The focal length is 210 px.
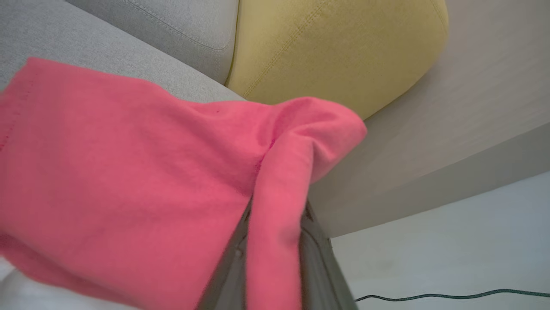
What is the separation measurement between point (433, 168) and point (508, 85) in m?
0.18

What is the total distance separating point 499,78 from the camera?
1.126 ft

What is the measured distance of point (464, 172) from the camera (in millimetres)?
424

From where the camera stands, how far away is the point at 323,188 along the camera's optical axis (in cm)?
58.1

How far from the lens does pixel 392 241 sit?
0.67 meters

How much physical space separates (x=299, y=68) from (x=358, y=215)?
0.42 m

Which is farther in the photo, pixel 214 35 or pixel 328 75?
pixel 214 35

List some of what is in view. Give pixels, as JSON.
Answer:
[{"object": "garment", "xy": [129, 172]}, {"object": "dark cable", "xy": [453, 297]}]

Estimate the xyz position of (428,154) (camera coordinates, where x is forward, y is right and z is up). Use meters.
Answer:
(0.409, 0.300, 0.034)

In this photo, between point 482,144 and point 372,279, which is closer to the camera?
point 482,144

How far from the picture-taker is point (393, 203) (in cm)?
54.2

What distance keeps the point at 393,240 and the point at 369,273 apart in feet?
0.45

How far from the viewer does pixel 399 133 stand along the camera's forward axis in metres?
0.46

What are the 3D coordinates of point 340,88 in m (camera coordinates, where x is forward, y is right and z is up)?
(0.439, 0.136, 0.175)

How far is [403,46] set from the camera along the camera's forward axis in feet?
1.24

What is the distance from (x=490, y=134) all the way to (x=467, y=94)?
8.6 centimetres

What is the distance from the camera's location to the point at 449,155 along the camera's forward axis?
0.39 m

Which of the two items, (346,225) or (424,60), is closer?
(424,60)
